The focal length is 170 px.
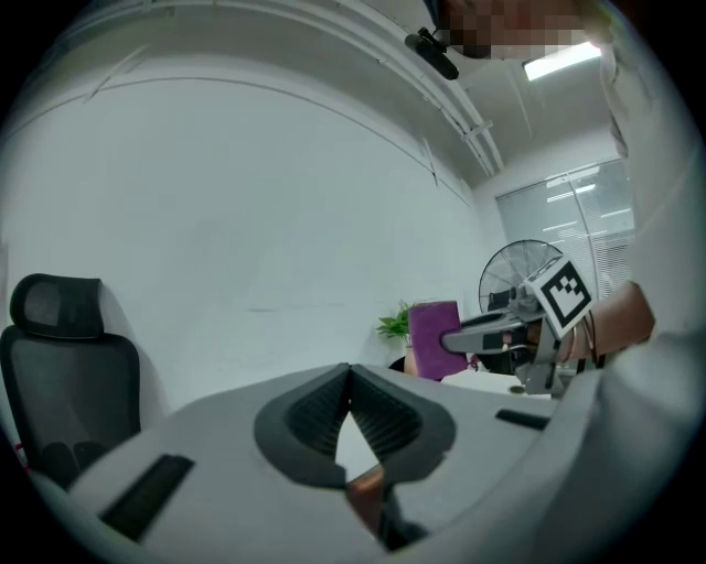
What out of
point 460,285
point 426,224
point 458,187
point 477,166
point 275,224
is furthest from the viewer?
point 477,166

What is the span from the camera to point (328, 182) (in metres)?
0.629

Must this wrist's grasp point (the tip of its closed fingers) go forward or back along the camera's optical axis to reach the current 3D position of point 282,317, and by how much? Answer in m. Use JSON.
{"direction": "forward", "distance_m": 0.369}

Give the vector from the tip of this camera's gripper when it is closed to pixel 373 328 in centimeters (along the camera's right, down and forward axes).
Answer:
(7.3, 13.8, 55.2)

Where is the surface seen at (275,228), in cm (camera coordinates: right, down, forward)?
(-25.3, -17.4, 49.4)

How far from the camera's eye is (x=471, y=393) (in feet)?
0.198

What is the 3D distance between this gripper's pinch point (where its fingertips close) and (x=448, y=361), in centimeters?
15.1

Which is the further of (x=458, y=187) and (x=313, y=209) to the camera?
(x=458, y=187)

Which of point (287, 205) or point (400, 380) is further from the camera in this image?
point (287, 205)

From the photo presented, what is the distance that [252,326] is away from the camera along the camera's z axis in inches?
16.80

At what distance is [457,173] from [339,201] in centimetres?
210.9

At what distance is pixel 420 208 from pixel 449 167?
129.7cm

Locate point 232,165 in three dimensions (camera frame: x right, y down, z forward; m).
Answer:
(-0.414, -0.399, 0.423)

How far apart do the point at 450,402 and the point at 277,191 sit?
662 mm

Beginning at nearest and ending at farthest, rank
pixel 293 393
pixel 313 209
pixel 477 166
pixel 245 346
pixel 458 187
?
pixel 293 393 → pixel 245 346 → pixel 313 209 → pixel 458 187 → pixel 477 166

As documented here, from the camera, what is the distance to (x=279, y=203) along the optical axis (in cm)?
51.0

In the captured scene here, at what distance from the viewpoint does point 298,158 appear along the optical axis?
0.565m

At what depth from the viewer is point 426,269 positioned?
0.928 metres

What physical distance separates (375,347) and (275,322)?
407 mm

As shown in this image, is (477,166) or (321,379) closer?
(321,379)

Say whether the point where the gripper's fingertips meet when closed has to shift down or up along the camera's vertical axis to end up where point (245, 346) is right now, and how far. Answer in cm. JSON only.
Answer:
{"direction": "down", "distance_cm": 13.0}

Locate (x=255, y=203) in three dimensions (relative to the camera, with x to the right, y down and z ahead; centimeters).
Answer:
(-31.9, -25.7, 46.5)

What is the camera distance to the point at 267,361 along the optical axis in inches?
17.10

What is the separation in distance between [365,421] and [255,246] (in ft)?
1.702

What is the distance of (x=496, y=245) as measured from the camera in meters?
1.791

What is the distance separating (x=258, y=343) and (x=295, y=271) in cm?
24.5

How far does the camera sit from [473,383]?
1.534 feet
